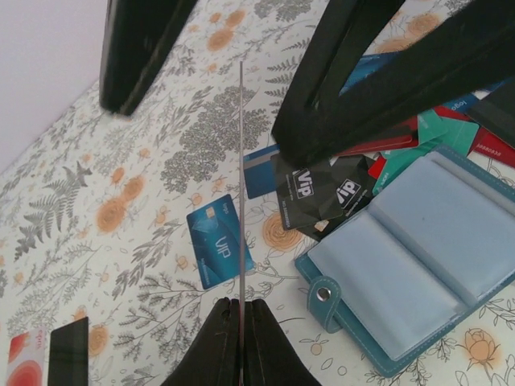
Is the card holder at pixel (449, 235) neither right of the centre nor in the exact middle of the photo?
no
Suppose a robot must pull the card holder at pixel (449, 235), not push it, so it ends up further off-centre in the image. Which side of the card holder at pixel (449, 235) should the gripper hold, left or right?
right
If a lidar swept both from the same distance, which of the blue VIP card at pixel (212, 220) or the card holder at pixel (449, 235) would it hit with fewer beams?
the blue VIP card
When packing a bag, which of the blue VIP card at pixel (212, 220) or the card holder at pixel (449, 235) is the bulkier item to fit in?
the card holder
